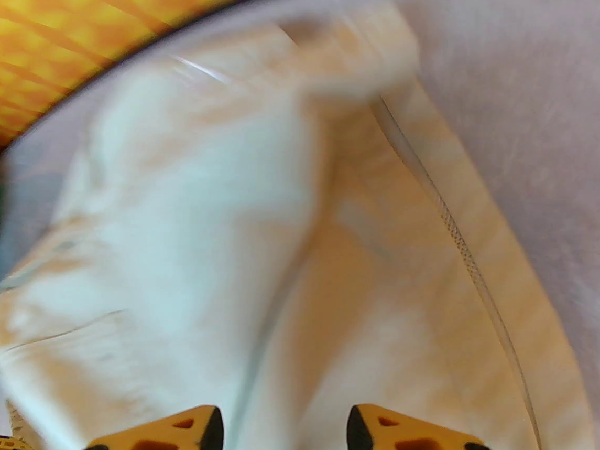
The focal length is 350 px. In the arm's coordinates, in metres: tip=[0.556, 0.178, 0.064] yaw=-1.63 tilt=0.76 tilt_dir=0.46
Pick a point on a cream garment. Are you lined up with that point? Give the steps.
Cream garment: pixel (374, 238)
Going straight down, the gripper lands at: (338, 366)
Offset right in the image ~ 0.017 m
Offset up in the image ~ 0.055 m
Image right, in the arm's axes = (cos(yaw), sin(yaw)) = (cos(-1.63), sin(-1.63)) = (-0.059, -0.998)
Image up, in the arm's axes = (-sin(yaw), cos(yaw)) = (0.998, -0.059)
Move = offset right * image right + offset up * image up = 0.017 * (-0.059, -0.998) + 0.055 * (0.998, -0.059) = (0.054, -0.020) m
Goal = tip + move = (0.556, 0.178) + (0.054, -0.020) = (0.610, 0.158) m
Length of the move = sqrt(0.054**2 + (-0.020)**2) = 0.058 m
Lined up (within 0.02 m)? 0.058 >= 0.02, so no
